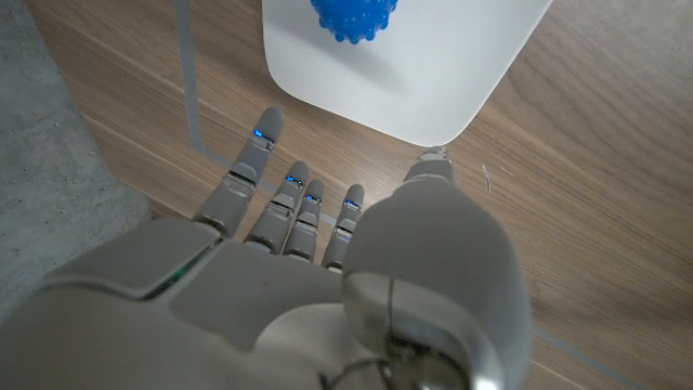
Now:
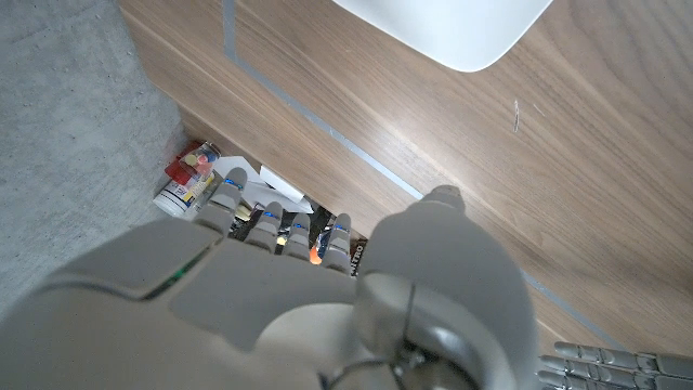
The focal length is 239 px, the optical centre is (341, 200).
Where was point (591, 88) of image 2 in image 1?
[550, 149]
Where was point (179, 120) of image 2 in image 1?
[147, 208]
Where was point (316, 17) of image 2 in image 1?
[280, 109]
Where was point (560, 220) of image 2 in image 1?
[552, 269]
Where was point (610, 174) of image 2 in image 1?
[588, 222]
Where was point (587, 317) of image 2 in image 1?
[605, 364]
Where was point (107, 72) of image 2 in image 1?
[64, 175]
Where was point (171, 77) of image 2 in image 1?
[136, 171]
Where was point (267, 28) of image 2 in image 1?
[233, 121]
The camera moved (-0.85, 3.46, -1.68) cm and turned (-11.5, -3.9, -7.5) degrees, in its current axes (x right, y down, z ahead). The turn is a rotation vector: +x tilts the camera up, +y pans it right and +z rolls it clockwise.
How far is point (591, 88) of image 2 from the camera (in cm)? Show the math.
In image 1: (550, 149)
Lens distortion: small, but non-square pixels can throw off triangulation
Depth ≈ 22.4 cm
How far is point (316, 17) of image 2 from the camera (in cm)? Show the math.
In image 1: (280, 109)
Lens distortion: small, but non-square pixels can throw off triangulation
Depth ≈ 28.8 cm
